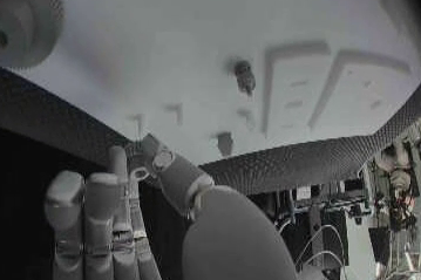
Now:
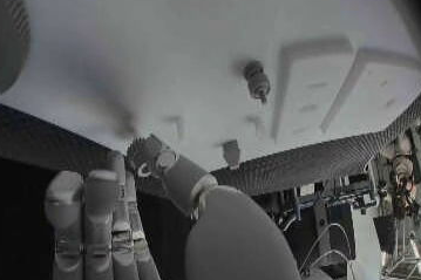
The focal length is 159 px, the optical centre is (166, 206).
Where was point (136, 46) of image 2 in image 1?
[144, 42]
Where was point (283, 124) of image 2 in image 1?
[271, 119]
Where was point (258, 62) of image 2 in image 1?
[246, 61]
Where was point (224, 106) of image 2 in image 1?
[217, 98]
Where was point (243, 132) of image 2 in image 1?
[235, 125]
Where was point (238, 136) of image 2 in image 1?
[231, 128]
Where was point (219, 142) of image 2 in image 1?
[214, 133]
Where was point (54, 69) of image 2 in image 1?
[73, 54]
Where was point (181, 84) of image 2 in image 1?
[179, 77]
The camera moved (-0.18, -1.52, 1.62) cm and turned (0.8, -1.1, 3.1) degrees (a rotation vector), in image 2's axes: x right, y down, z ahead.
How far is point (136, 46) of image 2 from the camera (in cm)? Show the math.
In image 1: (144, 42)
Lens distortion: too large to triangulate
Estimated depth ≈ 6.5 cm
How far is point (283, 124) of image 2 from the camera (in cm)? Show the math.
In image 1: (271, 119)
Lens distortion: too large to triangulate
Estimated depth ≈ 12.4 cm
